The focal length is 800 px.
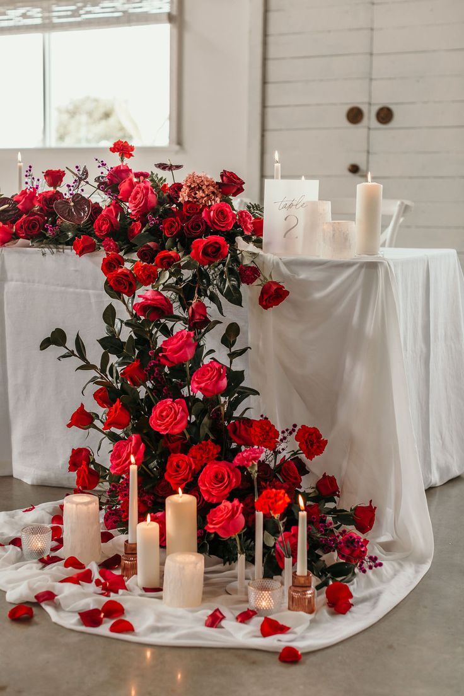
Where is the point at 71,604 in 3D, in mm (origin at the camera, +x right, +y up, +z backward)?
(-309, -493, -1546)

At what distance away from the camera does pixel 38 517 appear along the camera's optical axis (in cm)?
202

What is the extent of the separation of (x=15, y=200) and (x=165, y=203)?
22.5 inches

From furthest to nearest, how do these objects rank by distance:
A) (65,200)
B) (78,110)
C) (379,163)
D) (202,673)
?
(78,110) → (379,163) → (65,200) → (202,673)

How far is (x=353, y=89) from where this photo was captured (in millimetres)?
3941

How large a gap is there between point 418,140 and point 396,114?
17 cm

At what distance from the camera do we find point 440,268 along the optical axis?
90.5 inches

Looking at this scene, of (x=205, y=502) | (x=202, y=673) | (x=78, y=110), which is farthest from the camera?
(x=78, y=110)

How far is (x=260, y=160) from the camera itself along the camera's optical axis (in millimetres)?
4102

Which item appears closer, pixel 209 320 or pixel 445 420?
pixel 209 320

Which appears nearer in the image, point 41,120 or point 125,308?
point 125,308

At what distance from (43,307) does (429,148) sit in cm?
231

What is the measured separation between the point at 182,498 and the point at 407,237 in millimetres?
2600

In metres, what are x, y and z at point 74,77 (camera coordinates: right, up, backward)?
(-0.91, 1.56, -4.63)

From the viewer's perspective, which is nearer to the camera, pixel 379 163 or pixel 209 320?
pixel 209 320

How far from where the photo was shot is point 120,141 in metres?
2.17

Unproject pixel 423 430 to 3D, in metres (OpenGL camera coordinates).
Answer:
(0.53, -0.23, -2.24)

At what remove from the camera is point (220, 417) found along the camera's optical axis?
1.82 metres

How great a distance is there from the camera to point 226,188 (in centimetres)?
190

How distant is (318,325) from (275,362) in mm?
140

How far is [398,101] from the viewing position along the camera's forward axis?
12.7ft

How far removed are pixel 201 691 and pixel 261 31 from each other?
11.5 ft

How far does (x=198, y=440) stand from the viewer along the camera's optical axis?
180 centimetres
